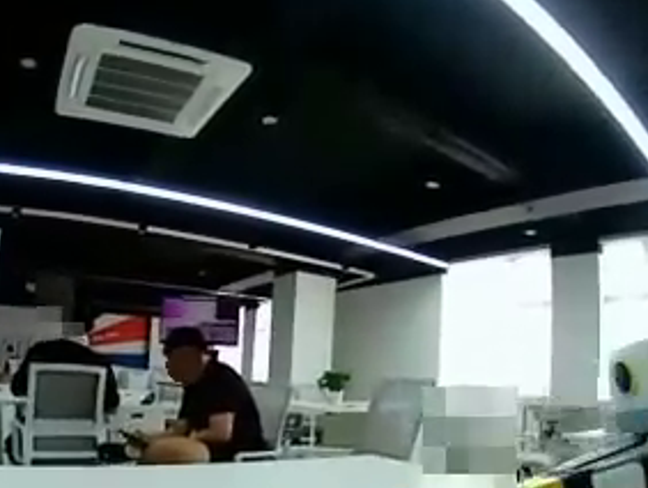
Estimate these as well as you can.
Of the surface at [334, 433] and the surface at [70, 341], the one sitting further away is the surface at [334, 433].
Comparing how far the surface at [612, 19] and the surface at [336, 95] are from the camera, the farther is the surface at [336, 95].
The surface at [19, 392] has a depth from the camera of 2.18 m.
